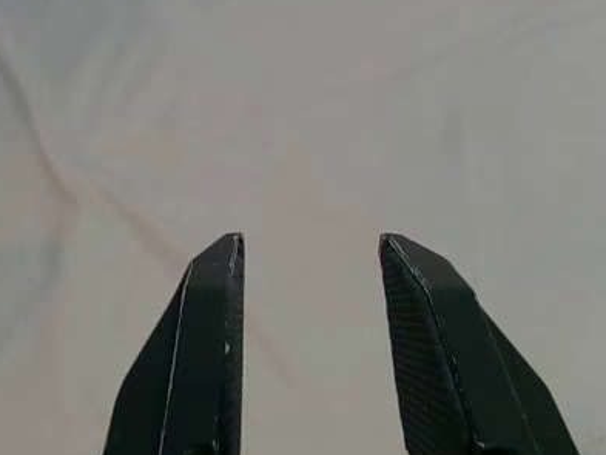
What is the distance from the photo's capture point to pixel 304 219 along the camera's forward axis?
19.95 inches

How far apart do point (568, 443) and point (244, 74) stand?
57.6cm

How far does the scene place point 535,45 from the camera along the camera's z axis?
0.66 metres

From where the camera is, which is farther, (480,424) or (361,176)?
(361,176)

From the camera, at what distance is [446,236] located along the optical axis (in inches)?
19.67

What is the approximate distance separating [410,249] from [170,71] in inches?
21.93

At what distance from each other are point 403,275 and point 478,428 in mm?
29

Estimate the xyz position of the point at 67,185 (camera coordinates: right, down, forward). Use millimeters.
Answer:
(-200, -35, 523)

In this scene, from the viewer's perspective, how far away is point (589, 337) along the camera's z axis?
45.1 cm

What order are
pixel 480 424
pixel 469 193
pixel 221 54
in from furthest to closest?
pixel 221 54, pixel 469 193, pixel 480 424

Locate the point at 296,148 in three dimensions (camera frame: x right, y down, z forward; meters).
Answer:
(-0.005, -0.070, 0.553)

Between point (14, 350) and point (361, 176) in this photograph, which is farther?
point (361, 176)

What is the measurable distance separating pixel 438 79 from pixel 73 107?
0.35 meters

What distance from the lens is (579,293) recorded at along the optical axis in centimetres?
47.0

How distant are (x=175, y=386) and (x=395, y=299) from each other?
4.1 cm

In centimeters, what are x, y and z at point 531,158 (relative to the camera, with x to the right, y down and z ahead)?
(19.6, -6.1, 55.1)

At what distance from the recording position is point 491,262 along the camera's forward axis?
0.48 metres

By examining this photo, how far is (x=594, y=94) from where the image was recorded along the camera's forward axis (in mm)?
604

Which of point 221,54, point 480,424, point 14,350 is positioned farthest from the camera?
point 221,54

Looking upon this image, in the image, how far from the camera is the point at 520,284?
475 millimetres

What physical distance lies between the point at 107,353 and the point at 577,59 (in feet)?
1.73

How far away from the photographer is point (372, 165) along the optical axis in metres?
0.54

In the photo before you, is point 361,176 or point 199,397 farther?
point 361,176
